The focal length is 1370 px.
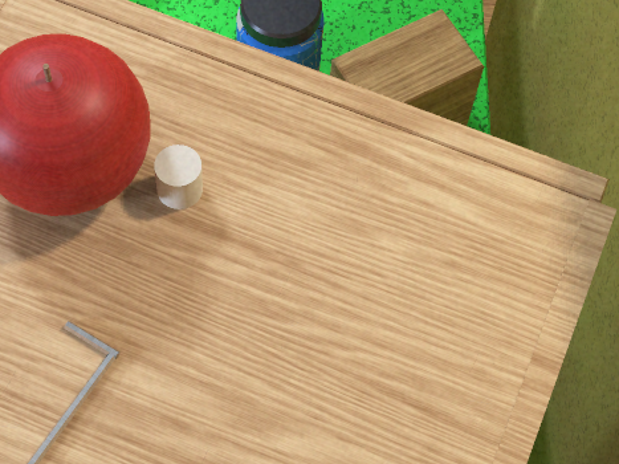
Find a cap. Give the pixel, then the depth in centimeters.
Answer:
(178,176), 59.8 centimeters

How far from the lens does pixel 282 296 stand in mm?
599

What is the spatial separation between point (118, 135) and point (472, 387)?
0.602ft

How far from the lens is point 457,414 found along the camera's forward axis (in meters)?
0.579

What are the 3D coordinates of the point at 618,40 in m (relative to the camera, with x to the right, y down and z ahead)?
(0.188, -0.117, 0.839)

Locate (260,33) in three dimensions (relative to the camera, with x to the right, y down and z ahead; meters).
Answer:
(-0.033, -0.133, 0.923)

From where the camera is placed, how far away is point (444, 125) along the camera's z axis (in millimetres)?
642

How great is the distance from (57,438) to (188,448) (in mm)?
55

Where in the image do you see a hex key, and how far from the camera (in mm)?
(74, 405), 569 mm

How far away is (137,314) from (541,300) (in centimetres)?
17.7

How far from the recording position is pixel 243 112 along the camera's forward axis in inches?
25.20

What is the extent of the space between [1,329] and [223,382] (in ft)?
0.323

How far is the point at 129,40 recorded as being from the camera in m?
0.655

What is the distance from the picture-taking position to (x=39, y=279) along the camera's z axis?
598 millimetres

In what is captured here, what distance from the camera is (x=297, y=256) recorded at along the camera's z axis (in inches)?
23.95

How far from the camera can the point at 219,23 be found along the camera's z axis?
106.1cm
